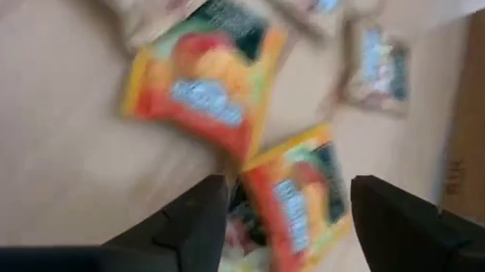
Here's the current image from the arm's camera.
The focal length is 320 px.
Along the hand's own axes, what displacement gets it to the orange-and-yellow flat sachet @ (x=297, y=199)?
0.8 cm to the right, 2.9 cm down and 3.4 cm forward

